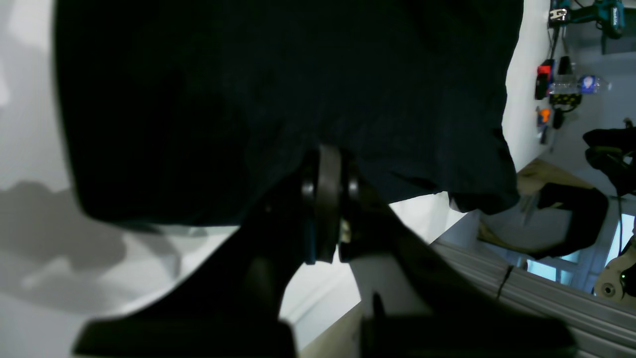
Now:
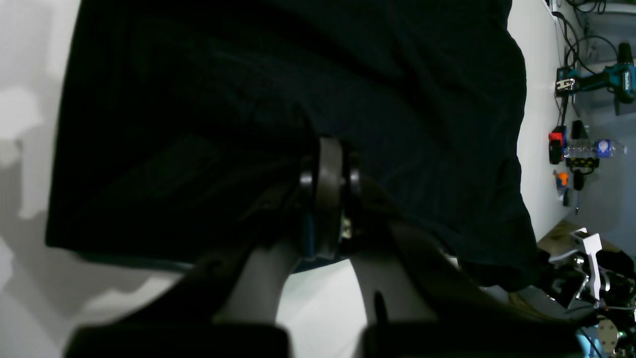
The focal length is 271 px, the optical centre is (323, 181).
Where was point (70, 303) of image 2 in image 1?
[42, 215]
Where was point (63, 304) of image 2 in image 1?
[34, 215]
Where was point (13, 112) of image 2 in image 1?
out of view
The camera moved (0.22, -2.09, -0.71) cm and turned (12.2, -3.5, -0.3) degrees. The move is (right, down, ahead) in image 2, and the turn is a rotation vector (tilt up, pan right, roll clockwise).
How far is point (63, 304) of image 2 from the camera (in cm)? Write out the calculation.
In image 1: (34, 215)
Lens distortion: too large to triangulate
Estimated depth ≈ 14.4 cm
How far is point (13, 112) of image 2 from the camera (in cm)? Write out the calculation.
In image 1: out of view, so can't triangulate
Estimated depth ≈ 12.7 cm
